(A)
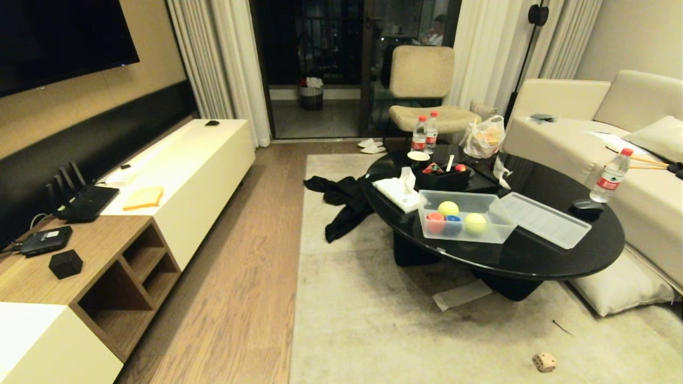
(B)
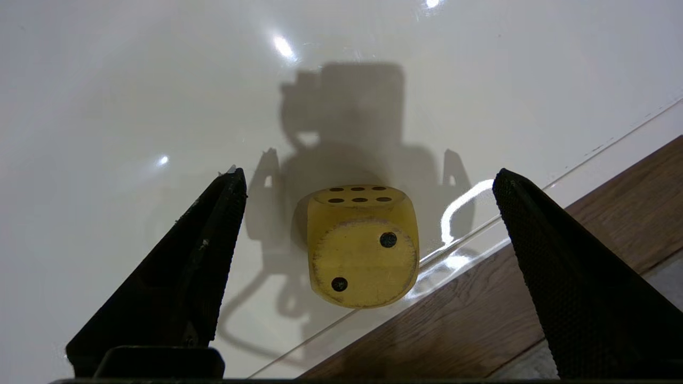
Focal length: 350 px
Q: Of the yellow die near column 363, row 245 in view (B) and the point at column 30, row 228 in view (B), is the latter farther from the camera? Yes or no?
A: yes
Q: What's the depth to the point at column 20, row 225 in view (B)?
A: 0.201 m
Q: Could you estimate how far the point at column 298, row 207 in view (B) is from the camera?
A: 0.196 m
